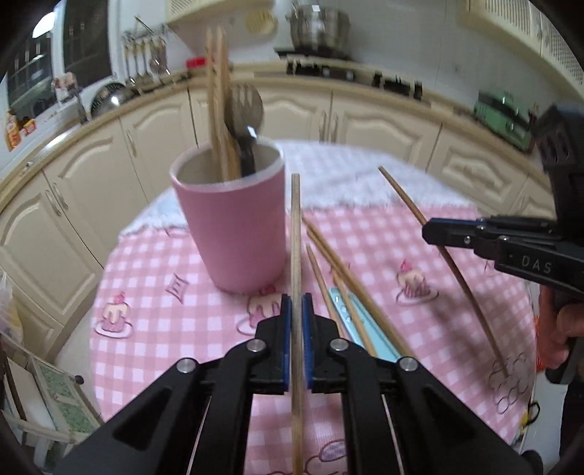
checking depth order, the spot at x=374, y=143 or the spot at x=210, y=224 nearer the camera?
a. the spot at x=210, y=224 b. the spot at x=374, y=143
a
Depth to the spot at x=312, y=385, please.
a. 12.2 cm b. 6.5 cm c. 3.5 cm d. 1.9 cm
b
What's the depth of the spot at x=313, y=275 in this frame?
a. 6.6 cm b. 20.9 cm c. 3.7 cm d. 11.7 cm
b
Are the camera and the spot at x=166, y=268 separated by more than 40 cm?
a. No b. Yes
a
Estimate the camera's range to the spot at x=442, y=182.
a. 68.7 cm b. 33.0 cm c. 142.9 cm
a
